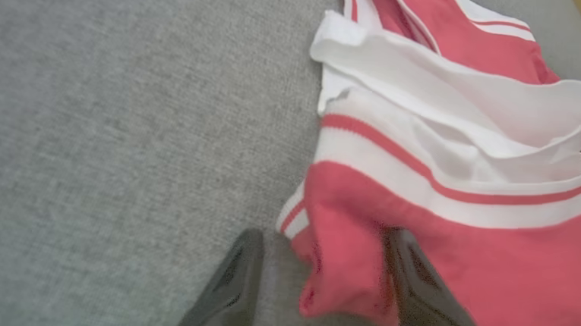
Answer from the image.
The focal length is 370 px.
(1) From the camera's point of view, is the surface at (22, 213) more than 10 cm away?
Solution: No.
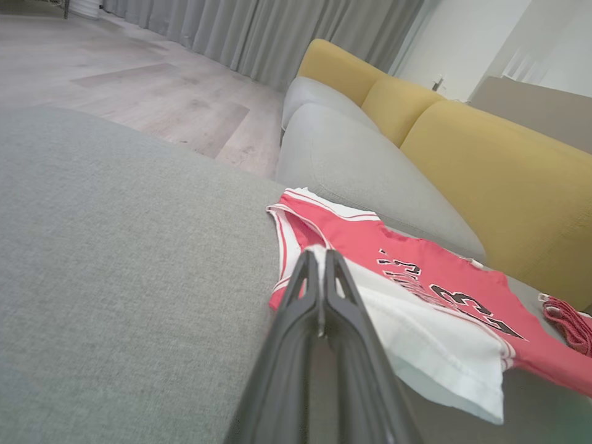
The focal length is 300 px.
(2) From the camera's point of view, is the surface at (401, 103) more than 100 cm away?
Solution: Yes.
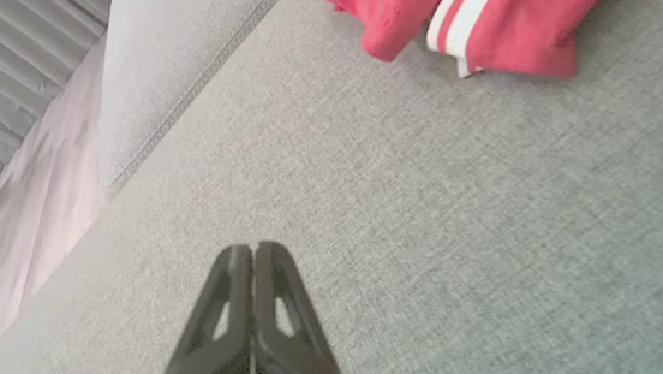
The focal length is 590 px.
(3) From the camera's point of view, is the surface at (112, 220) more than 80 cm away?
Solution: No.
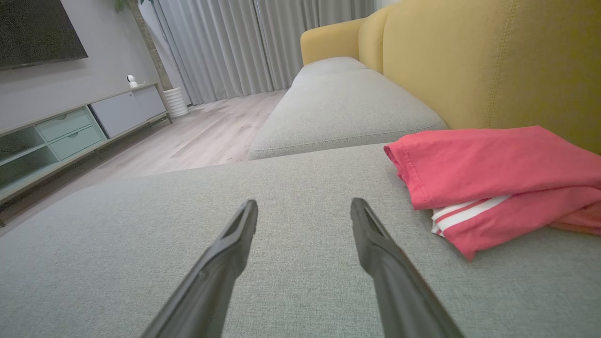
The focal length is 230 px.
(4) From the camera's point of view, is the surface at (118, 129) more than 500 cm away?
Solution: No.
